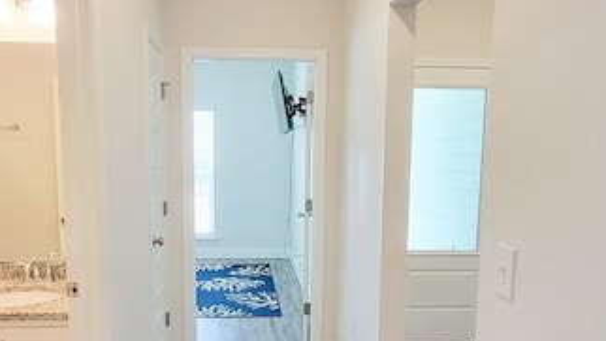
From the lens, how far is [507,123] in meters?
1.27

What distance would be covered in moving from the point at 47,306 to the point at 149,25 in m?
1.62

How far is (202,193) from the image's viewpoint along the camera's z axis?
21.9 ft

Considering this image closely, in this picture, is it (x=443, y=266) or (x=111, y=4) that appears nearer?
(x=111, y=4)

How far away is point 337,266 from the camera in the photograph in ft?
10.9

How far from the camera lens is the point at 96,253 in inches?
67.5

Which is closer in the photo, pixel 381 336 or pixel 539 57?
pixel 539 57

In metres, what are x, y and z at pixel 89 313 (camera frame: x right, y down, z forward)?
(-0.79, 0.53, 1.70)

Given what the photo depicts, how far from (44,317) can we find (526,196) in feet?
5.76

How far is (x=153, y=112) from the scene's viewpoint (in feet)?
9.26

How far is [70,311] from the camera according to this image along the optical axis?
1696mm

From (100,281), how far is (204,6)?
2.10 meters

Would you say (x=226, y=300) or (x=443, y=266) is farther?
(x=226, y=300)

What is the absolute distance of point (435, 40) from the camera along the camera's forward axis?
11.7 ft

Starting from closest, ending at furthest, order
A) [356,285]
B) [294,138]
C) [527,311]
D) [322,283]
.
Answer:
[527,311], [356,285], [322,283], [294,138]

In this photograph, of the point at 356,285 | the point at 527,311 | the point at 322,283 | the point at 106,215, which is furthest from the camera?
the point at 322,283

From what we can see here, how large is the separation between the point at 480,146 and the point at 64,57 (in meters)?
2.89

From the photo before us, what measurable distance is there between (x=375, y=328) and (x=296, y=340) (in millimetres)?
1576

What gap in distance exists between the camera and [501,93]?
1.31 meters

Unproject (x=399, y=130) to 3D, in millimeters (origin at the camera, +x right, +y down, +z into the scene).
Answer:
(429, -167, 2267)

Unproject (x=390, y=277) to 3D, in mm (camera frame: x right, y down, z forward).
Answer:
(403, 509, 2277)

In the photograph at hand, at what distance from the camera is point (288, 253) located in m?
6.67

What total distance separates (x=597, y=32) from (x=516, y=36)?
0.29 meters
